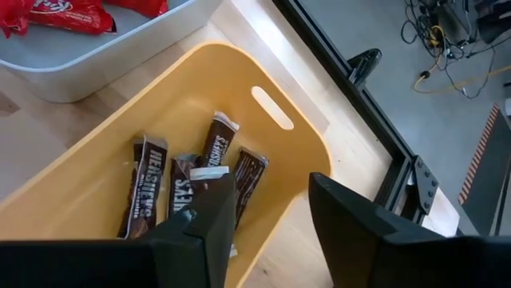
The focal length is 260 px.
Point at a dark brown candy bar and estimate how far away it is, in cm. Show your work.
Location: (224, 128)
Edge pixels: (207, 137), (228, 145)
Apparent size = sqrt((228 - 207)^2 + (145 - 137)^2) = 22 px
Actual size: about 2.1 cm
Distance from the camera = focal length * actual size / apparent size = 260 * 2.1 / 22 = 24.8 cm
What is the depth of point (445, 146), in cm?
214.3
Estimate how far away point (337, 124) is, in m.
0.335
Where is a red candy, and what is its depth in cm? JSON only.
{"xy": [77, 15], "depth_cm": 19.4}
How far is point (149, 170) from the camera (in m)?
0.202
